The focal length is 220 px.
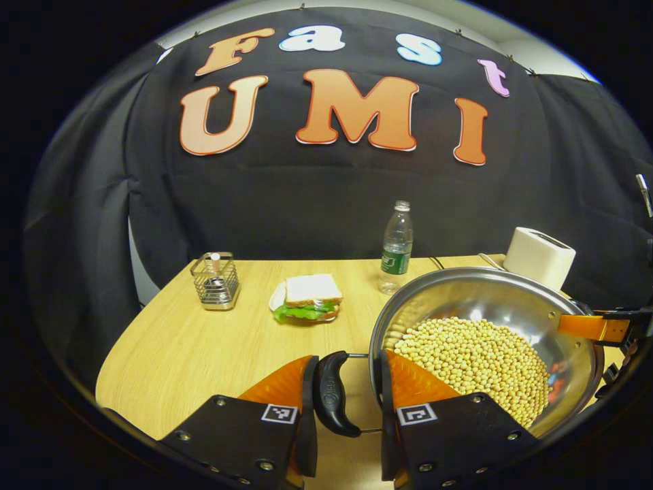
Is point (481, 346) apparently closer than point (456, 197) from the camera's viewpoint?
Yes

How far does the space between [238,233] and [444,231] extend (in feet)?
2.26

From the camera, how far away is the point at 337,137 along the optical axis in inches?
21.93

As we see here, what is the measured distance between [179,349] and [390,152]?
2.437ft

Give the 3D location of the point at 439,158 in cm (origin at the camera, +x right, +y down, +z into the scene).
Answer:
(34.4, -30.7, 55.8)

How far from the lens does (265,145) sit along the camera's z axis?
56.2 cm

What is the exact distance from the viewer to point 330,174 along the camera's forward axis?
60.4 centimetres

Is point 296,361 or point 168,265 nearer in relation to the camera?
point 296,361

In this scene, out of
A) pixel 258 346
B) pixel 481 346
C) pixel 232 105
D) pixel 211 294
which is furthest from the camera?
pixel 232 105

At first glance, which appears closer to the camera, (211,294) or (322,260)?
(211,294)

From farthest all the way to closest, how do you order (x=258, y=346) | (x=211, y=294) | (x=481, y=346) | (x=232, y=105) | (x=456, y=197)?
(x=456, y=197) > (x=232, y=105) > (x=211, y=294) > (x=258, y=346) > (x=481, y=346)

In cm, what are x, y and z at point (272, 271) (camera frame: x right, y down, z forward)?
(-14.9, 8.3, 58.0)

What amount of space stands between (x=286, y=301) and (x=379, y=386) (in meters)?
0.32

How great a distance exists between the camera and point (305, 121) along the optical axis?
536 mm

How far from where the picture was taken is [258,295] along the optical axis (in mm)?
467

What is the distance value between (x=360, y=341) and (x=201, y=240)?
65.3 cm

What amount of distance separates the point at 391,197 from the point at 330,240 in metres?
0.24

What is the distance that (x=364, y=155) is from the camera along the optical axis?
57.7 cm

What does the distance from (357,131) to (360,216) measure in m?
0.30

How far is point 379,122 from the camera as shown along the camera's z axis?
53.1cm

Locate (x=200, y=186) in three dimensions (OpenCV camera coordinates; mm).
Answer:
(-418, -216, 605)

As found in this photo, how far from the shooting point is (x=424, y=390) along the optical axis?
7.4 cm

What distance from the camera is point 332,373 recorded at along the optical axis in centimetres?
10.7
